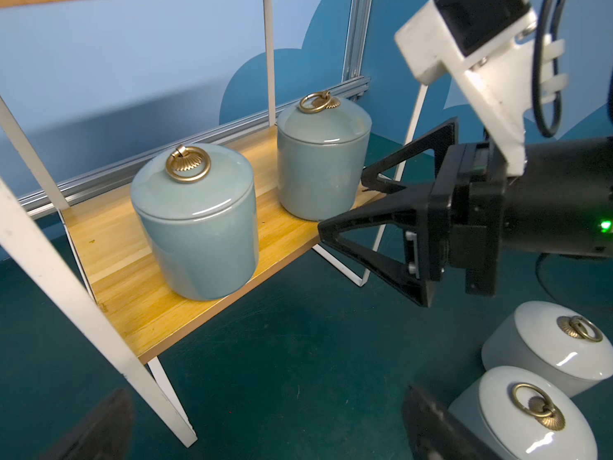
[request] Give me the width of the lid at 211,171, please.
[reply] 0.041 meters.
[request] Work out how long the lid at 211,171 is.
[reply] 0.070 meters.
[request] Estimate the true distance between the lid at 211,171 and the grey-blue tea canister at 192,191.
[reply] 0.016 meters.
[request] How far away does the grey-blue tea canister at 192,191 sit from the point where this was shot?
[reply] 0.147 meters.
